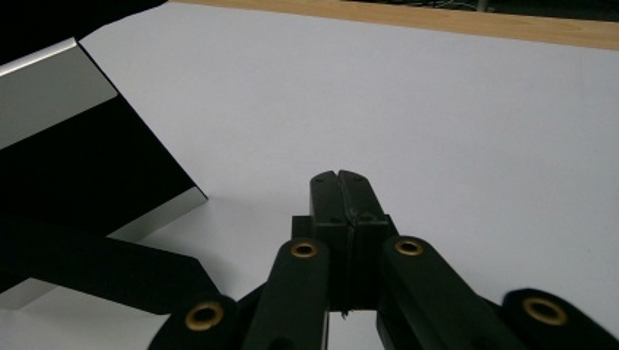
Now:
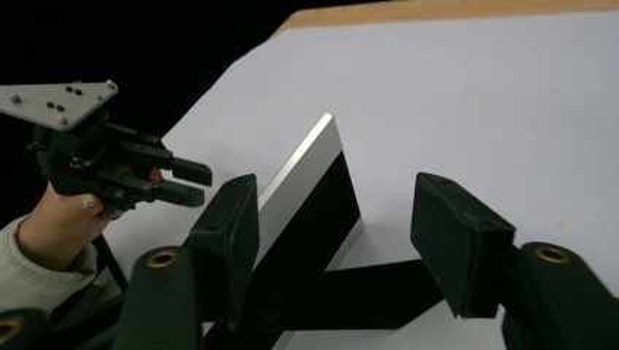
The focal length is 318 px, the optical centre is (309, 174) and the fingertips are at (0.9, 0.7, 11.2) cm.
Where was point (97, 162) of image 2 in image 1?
out of view
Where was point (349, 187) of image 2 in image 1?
[158, 146]
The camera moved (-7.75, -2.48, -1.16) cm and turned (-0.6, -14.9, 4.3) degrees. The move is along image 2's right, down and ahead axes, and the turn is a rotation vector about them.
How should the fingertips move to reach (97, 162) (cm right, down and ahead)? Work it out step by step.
In image 1: out of view, so can't triangulate
Depth by eye ~ 27.9 cm
Right of the camera ~ -18.8 cm
Down from the camera ~ -1.1 cm
From the fingertips = (right, down, depth) - fingertips = (-18.8, -1.1, 27.9) - (0.9, 0.7, 11.2) = (-19.7, -1.8, 16.7) cm
Between the fingers? no
